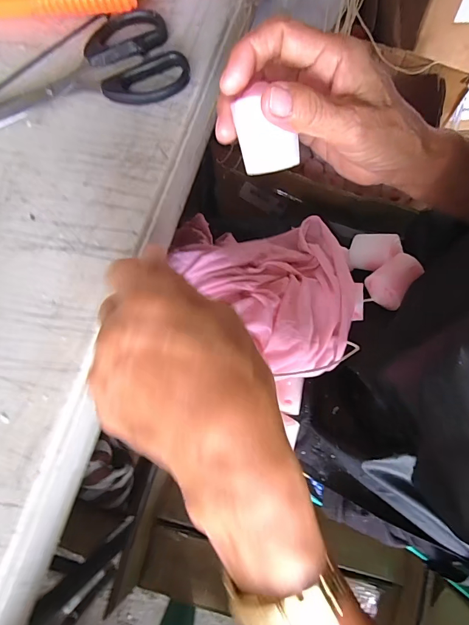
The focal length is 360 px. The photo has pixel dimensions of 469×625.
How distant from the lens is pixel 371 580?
565mm

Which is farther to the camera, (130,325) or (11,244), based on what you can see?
(11,244)

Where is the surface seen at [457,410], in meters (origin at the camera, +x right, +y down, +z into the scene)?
(0.105, 0.046, 0.160)

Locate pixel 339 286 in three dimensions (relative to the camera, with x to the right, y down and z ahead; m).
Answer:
(0.097, -0.024, 0.320)

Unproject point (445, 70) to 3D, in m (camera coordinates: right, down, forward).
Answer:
(0.321, -0.363, 0.524)

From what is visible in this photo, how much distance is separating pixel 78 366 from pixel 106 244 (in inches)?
3.13

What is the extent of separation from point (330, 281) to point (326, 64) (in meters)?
0.17

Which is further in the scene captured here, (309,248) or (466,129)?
(466,129)

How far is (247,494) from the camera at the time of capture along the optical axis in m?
0.14

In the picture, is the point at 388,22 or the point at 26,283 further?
the point at 388,22

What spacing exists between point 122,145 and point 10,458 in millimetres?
209

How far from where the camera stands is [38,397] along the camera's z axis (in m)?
0.22

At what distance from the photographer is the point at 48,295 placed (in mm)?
237

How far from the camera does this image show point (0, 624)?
20.4 centimetres

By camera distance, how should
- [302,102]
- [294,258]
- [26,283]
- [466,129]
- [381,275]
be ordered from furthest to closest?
1. [466,129]
2. [294,258]
3. [381,275]
4. [26,283]
5. [302,102]

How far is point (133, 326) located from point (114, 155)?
0.545 ft

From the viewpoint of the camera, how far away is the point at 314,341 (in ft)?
1.03

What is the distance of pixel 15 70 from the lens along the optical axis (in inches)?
11.13

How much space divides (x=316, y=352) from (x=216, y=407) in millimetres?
191

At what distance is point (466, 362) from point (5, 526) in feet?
0.81

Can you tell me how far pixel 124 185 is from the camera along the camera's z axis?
25.5 centimetres

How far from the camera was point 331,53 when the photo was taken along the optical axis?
0.20 m

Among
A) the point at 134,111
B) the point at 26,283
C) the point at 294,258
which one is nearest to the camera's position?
the point at 26,283
